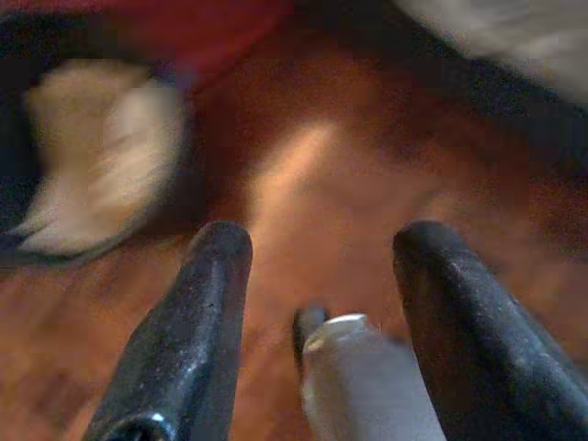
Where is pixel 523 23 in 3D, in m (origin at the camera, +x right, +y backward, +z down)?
(0.278, -0.447, -0.244)

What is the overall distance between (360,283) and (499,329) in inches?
22.81

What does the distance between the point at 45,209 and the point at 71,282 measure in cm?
23.3

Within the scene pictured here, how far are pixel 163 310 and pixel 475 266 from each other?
6.0 cm

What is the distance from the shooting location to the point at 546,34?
1.454ft

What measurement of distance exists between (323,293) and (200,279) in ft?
1.894

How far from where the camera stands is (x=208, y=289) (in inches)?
2.66

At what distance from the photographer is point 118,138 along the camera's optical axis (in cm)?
51.3

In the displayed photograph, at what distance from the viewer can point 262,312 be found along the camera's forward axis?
0.642 metres

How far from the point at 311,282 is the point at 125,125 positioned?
374 mm

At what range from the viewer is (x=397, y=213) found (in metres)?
0.631

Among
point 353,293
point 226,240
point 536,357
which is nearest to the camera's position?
point 536,357

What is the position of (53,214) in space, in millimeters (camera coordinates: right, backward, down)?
(-310, -477, -12)

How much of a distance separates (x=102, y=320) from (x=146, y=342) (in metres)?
0.689

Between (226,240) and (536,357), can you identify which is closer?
(536,357)

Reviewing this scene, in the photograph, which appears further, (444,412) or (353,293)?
(353,293)

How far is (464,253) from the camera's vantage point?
3.11 inches

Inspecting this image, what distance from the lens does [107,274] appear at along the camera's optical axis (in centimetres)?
65.2

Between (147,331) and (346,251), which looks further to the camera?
(346,251)

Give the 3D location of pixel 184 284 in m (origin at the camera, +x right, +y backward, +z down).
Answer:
(-0.021, -0.069, 0.011)

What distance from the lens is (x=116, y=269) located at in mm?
649

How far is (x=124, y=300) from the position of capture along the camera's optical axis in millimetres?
649

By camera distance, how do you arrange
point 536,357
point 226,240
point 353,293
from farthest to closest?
1. point 353,293
2. point 226,240
3. point 536,357
